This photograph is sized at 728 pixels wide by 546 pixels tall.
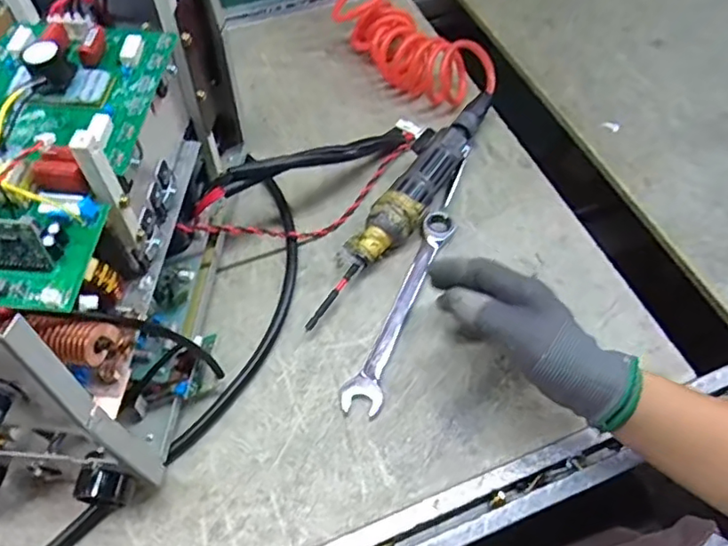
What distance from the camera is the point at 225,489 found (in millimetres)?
446

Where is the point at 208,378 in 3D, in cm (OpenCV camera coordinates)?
(-12.6, 8.5, 47.9)

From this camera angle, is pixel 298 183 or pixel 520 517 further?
pixel 298 183

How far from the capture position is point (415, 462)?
0.461 m

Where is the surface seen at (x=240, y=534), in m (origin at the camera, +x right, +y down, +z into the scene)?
(-0.090, 0.190, 0.429)

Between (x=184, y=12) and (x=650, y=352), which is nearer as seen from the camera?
(x=184, y=12)

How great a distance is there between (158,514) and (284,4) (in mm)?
623

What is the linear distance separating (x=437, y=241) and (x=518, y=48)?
323 mm

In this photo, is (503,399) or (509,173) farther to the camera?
(509,173)

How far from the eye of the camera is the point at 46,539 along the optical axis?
1.398 feet

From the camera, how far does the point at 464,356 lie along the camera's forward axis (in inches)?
19.90

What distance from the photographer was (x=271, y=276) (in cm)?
55.0

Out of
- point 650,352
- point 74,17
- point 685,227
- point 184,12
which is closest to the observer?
point 74,17

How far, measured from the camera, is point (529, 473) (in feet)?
1.518

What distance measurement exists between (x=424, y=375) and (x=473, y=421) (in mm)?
54

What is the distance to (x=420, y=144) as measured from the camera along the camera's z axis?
23.11 inches

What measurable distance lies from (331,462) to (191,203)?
250 mm

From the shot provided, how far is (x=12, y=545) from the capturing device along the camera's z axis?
0.423m

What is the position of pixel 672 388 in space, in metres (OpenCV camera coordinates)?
(0.210, 0.078, 0.406)

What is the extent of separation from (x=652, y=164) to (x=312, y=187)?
0.354 meters

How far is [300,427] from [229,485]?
69 millimetres

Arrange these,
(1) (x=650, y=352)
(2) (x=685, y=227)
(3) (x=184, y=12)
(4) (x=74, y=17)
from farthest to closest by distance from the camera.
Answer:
1. (2) (x=685, y=227)
2. (1) (x=650, y=352)
3. (3) (x=184, y=12)
4. (4) (x=74, y=17)

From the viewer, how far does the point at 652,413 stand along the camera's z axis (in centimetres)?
41.2
